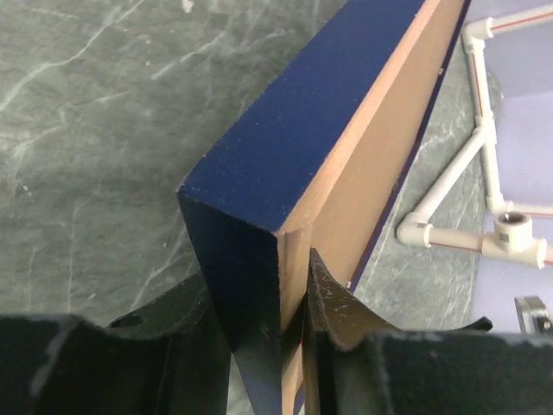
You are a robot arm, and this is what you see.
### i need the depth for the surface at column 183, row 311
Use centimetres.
8.3 cm or so.

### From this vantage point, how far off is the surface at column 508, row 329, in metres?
The depth is 0.786 m.

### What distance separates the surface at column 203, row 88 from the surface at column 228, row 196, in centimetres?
Best guess: 26.0 cm.

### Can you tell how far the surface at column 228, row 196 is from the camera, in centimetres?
It's 7.2 cm away.

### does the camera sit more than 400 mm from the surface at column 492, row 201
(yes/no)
yes

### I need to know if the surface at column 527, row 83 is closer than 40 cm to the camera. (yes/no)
no

